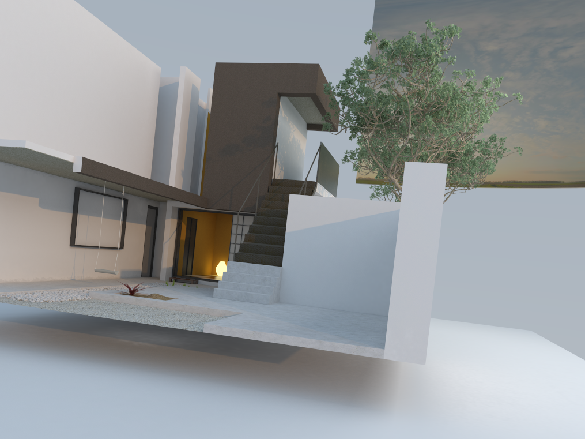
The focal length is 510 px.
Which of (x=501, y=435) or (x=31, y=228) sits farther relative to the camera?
(x=31, y=228)

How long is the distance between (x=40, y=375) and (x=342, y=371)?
4316 millimetres

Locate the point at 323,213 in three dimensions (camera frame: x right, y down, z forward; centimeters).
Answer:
(63, -12, 1039)

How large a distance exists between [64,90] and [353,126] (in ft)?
20.7

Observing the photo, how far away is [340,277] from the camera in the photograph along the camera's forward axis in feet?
33.4

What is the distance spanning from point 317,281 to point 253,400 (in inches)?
181

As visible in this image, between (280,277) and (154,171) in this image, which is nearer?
(280,277)

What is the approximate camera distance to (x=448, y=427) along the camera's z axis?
5.59 m

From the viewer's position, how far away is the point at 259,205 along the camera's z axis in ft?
42.6

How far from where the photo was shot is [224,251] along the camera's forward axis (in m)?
16.8

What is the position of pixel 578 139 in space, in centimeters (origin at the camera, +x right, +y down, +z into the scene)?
(1120, -308, 2027)

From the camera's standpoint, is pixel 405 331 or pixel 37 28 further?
pixel 37 28

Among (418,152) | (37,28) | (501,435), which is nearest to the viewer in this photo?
(501,435)

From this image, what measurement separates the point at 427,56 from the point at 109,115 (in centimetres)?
732

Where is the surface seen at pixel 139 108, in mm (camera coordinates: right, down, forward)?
(-3969, -2856, 13559)

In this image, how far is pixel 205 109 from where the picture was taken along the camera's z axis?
57.1 feet

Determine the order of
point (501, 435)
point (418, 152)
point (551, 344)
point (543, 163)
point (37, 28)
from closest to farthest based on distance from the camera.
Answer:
point (501, 435) < point (37, 28) < point (418, 152) < point (551, 344) < point (543, 163)

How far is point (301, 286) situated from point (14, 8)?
7.28 meters

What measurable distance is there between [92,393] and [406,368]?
5279 millimetres

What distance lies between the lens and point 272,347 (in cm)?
933

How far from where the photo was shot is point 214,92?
13.5 meters

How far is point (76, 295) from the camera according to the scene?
8748 mm

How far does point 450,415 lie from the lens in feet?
20.0
